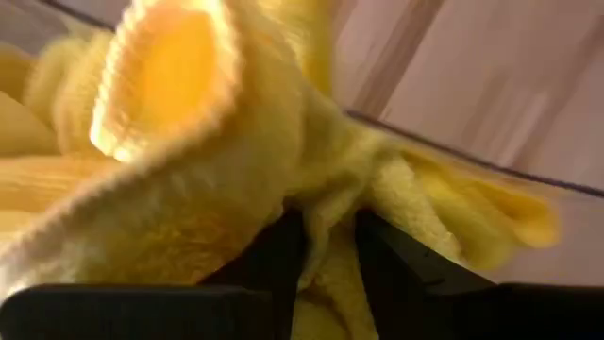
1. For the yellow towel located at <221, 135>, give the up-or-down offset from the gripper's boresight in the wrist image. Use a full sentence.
In the gripper's frame, the yellow towel located at <221, 135> sits relative to its pointing line, up or down, at 0.038 metres up.
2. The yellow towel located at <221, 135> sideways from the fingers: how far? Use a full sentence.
The lateral offset of the yellow towel located at <221, 135> from the gripper fingertips is 0.031 metres to the left.
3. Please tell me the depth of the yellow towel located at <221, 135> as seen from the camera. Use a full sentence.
The camera depth at the yellow towel located at <221, 135> is 0.077 metres.
